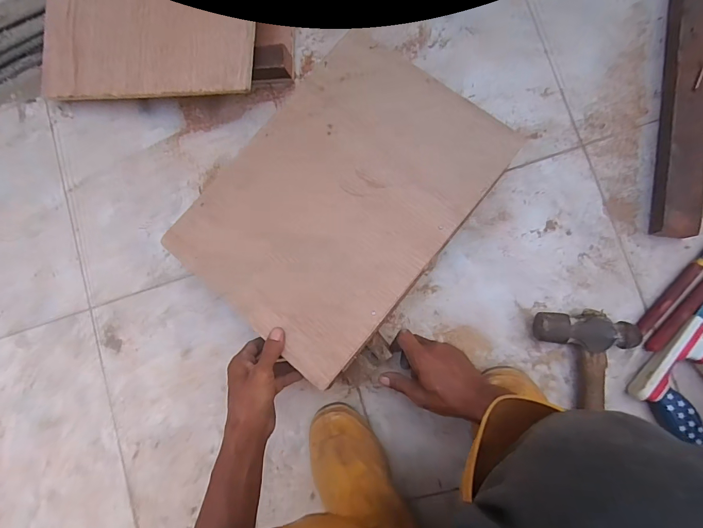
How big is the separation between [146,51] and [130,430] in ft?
1.958

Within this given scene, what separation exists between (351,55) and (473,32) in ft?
0.623

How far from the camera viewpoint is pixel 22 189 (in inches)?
26.03

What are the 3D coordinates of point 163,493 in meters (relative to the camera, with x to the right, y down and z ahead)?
(-0.293, 0.357, 0.580)

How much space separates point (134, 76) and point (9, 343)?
50.3 centimetres

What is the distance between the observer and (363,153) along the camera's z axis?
0.487 metres

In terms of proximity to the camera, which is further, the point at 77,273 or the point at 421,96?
the point at 77,273

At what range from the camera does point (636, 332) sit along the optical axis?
0.461 metres

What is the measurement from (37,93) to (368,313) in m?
0.713

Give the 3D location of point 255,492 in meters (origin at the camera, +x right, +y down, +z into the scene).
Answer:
(-0.099, 0.235, 0.386)

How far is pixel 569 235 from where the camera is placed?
0.513 m

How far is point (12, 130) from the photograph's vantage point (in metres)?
0.678

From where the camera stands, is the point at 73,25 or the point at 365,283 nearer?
the point at 365,283

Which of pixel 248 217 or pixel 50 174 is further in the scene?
pixel 50 174

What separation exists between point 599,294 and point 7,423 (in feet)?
3.149

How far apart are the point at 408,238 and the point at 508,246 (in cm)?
16.2

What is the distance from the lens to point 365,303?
45.7 centimetres

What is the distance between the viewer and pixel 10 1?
694 millimetres

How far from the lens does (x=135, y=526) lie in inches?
23.16

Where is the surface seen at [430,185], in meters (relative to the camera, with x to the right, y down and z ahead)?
(0.099, -0.098, 0.469)

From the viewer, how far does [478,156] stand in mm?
473
